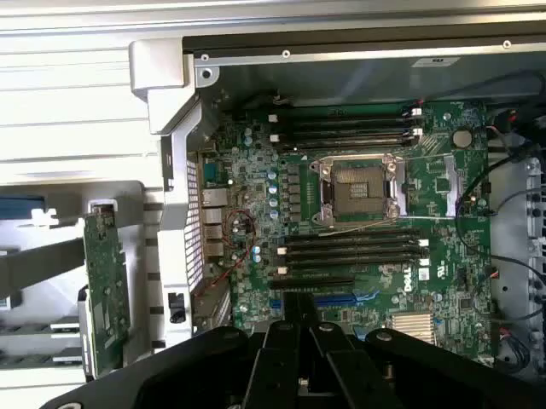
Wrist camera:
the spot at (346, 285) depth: 361 mm
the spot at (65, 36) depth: 371 mm
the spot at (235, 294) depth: 364 mm
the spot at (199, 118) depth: 223 mm
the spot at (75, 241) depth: 353 mm
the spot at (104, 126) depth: 376 mm
